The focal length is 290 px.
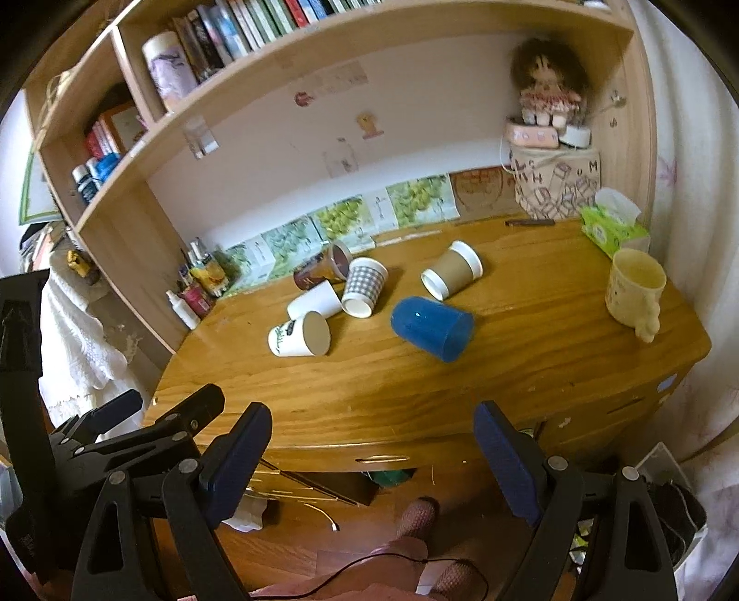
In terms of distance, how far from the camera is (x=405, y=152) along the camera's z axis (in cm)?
56.6

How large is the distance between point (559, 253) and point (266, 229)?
712 millimetres

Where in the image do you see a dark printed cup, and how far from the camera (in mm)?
(323, 271), 545 mm

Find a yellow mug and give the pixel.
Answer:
(635, 293)

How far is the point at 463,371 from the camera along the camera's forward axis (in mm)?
356

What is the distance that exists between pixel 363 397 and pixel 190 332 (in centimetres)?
61.2

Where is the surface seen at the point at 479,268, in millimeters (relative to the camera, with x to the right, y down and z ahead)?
(168, -93, 427)

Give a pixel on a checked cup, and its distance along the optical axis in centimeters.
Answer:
(364, 287), 46.4 centimeters

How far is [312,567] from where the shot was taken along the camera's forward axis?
77.7cm

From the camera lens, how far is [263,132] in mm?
523

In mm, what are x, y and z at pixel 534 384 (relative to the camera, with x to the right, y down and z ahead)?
(196, 71, 305)

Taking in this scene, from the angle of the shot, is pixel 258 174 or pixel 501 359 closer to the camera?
pixel 501 359

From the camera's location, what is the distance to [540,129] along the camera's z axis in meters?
0.397

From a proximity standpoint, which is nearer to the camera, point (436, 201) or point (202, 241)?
point (436, 201)

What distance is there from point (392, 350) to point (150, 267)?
69.8 centimetres

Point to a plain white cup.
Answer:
(314, 301)

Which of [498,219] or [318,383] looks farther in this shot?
[498,219]

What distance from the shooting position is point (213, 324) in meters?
0.677

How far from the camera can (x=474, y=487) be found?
0.839 metres

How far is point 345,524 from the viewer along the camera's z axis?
874 mm

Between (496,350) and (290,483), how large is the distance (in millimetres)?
567

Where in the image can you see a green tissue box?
(612,227)

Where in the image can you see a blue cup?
[432,327]
